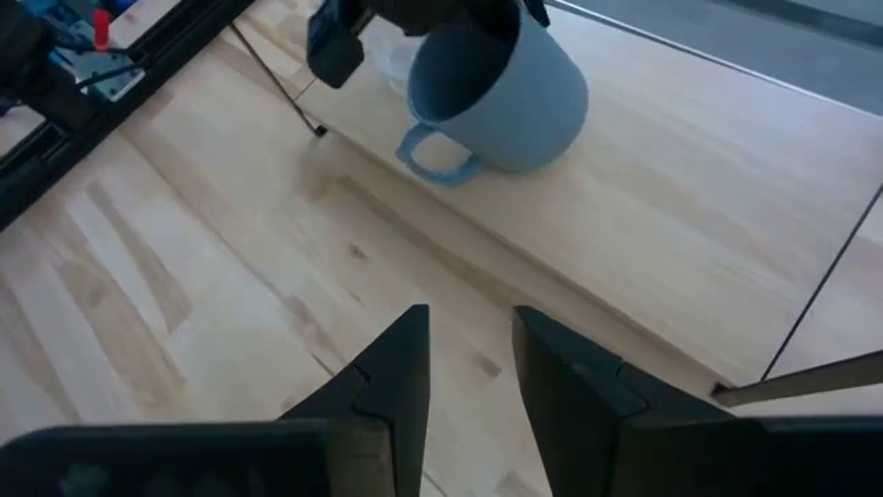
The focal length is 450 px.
how far sideways is the grey-blue mug at pixel <498, 91> from the tool tip
Give it in millimetres. -> right 19 millimetres
Along the approach axis, how far is the grey-blue mug at pixel <498, 91> ahead of the jaws, in millimetres? -> 152 millimetres
